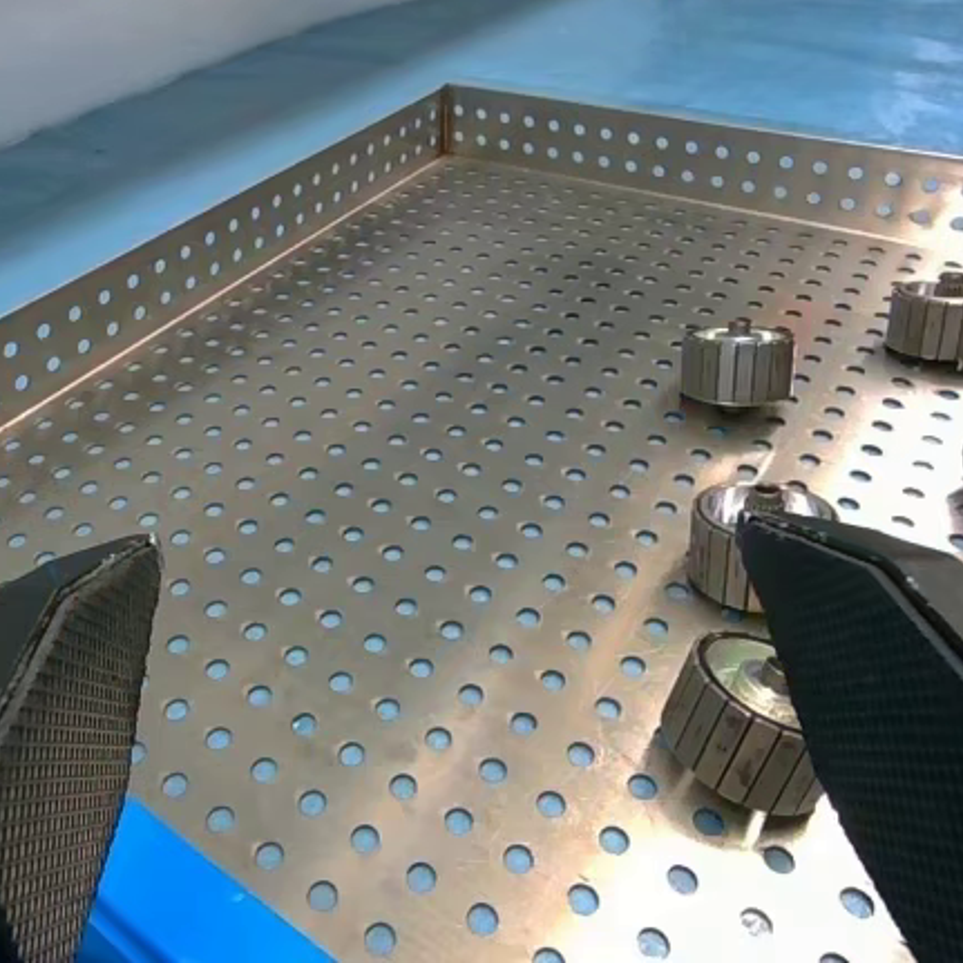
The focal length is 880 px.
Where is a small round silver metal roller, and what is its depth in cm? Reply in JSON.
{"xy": [738, 360], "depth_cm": 29.3}
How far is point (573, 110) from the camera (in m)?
0.45
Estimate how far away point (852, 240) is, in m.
0.39
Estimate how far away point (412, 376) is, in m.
0.32
